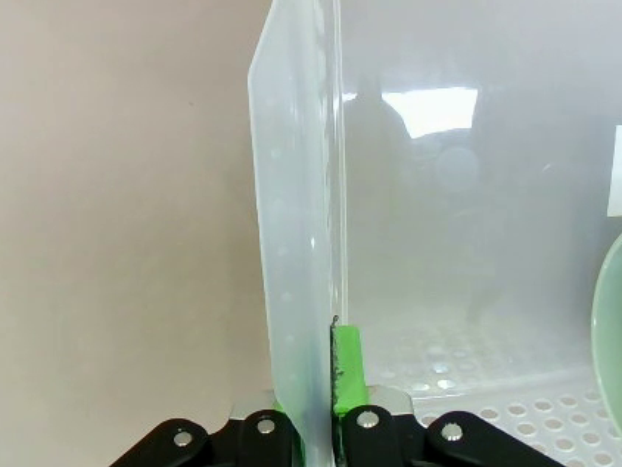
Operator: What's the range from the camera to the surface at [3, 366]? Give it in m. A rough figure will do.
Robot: 0.28
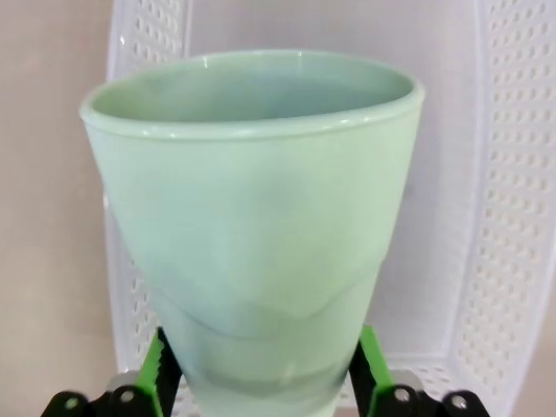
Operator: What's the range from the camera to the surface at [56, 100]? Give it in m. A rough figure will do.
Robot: 0.23
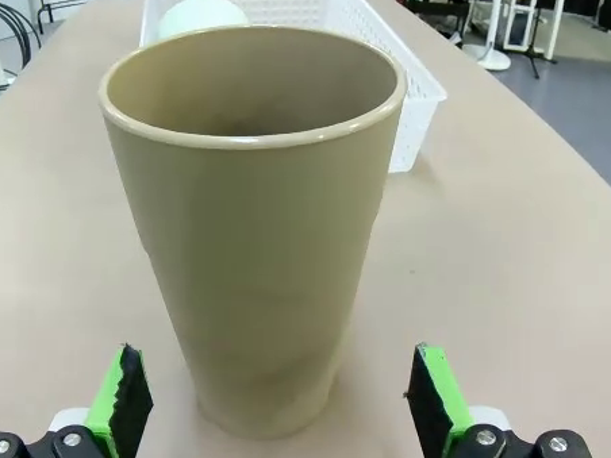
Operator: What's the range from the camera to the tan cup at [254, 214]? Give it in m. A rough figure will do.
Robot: 0.11
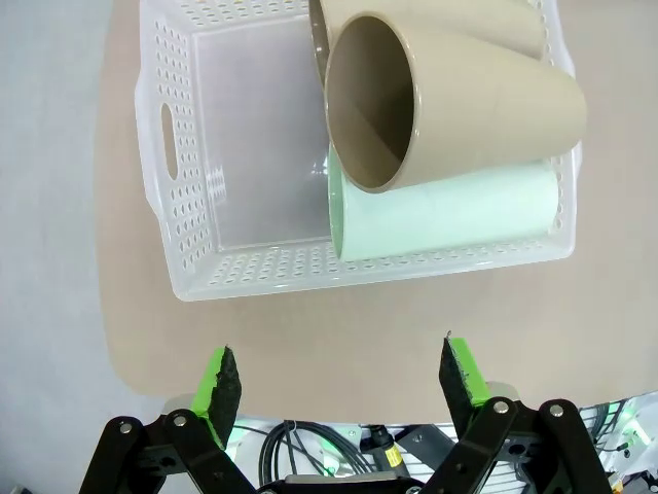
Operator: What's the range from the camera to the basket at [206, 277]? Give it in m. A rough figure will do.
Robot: 0.27
